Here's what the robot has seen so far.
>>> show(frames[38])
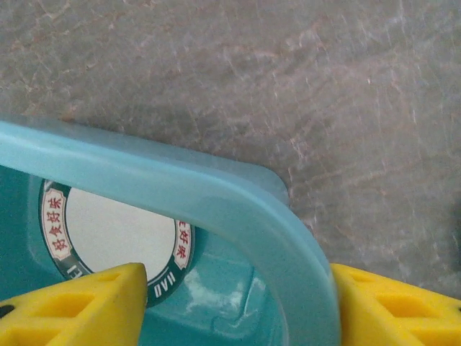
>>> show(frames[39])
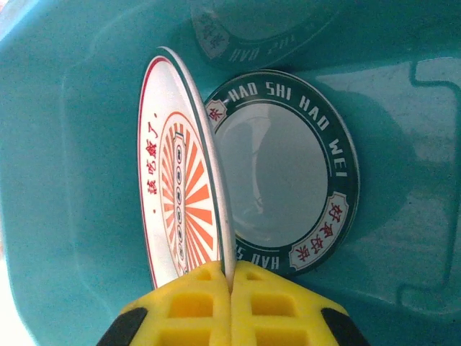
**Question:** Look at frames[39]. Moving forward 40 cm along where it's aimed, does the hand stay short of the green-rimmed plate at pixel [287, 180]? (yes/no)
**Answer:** no

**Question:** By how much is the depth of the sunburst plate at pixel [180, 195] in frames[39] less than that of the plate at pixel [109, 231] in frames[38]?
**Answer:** 12.7 cm

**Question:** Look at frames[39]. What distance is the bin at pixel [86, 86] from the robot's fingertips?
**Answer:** 22.7 cm

